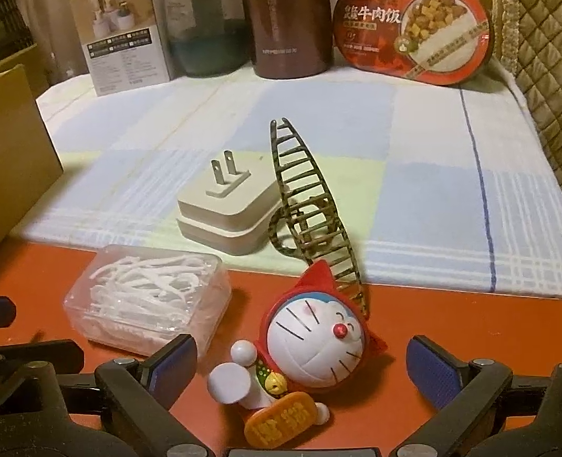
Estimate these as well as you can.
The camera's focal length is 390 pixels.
### Can you tell me whether the glossy cat figurine seen at (311,356) or the cream plug adapter seen at (224,214) is closer to the camera?
the glossy cat figurine

### The checked cloth seen at (434,177) — depth? Roughly is fine.
28 cm

### Is the distance from the camera to the red board seen at (486,313) smaller than the distance from the camera to the surface at (193,222)? Yes or no?
yes

### distance camera the surface at (55,170)
Roughly is fine.
37 cm

### What's the camera depth reading for the surface at (149,264)? Roughly is fine.
21 cm

### The surface at (53,153) nearer to the lens than the surface at (13,39)? Yes or no?
yes

### Given the surface at (90,122) and the surface at (325,305), return the one farther from the camera.
the surface at (90,122)

